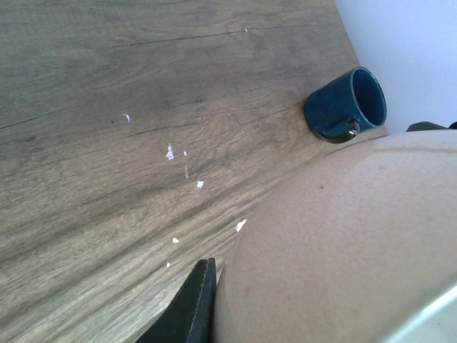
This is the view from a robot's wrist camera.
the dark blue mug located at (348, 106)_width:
12 centimeters
